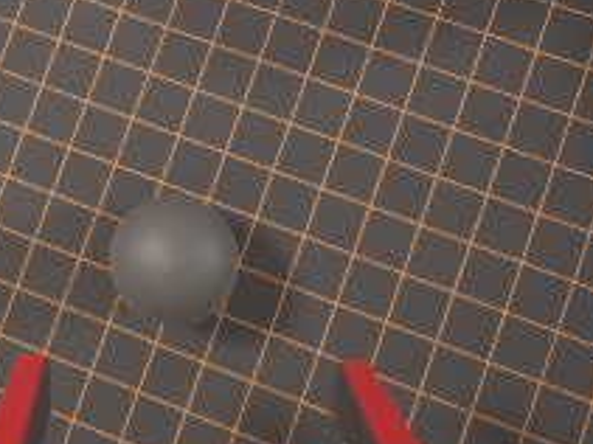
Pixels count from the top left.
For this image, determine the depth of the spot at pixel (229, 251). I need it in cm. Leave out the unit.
18.1
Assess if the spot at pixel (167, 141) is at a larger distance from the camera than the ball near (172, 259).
Yes
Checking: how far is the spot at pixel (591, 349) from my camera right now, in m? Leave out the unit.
0.238
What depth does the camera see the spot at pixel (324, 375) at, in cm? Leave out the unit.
22.2
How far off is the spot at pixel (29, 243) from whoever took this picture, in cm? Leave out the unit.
19.8
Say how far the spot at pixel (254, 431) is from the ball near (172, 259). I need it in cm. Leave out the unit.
7.9
